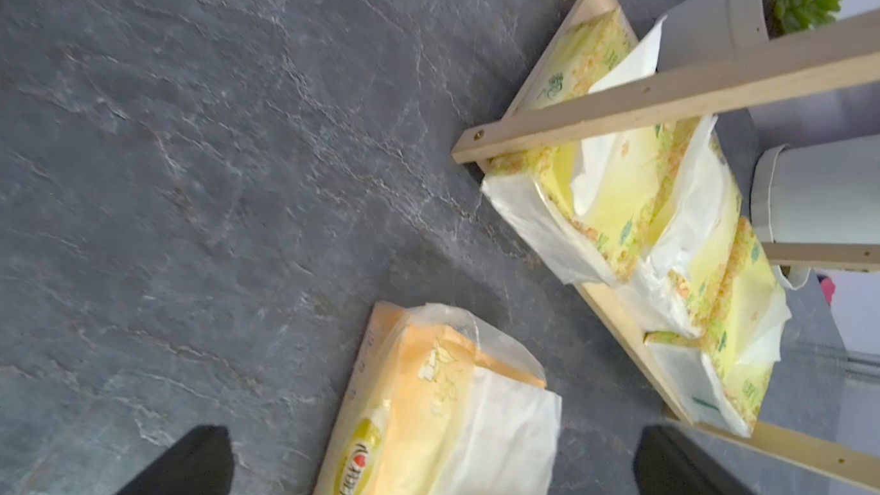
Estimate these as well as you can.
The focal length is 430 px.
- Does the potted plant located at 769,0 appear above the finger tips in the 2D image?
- yes
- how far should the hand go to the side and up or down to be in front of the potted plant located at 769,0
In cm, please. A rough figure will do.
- right: 28 cm; up: 7 cm
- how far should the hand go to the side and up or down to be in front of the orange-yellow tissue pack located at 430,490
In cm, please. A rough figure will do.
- right: 0 cm; down: 9 cm
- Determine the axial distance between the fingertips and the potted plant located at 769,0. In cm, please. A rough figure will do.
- approximately 32 cm
